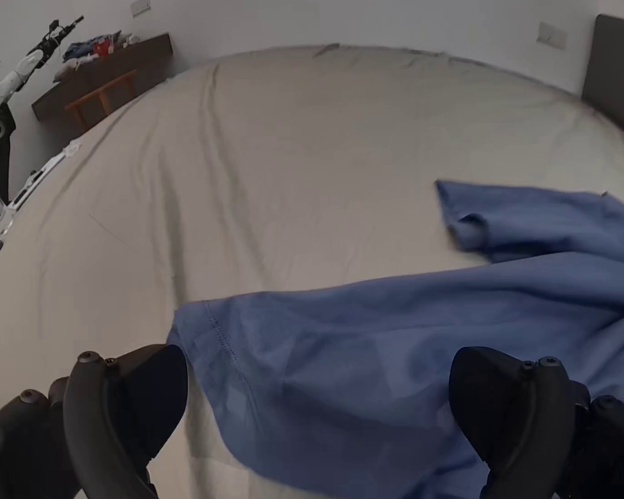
What is the true 3D distance from the surface at (x=229, y=129) to the surface at (x=282, y=205)?
My estimate is 22.2cm.
What is the true 3D distance from the surface at (x=303, y=322) to the surface at (x=274, y=225)?
My estimate is 10.8cm.
What is the true 3D distance from the surface at (x=404, y=262) to the surface at (x=217, y=363)?
My estimate is 14.8cm.
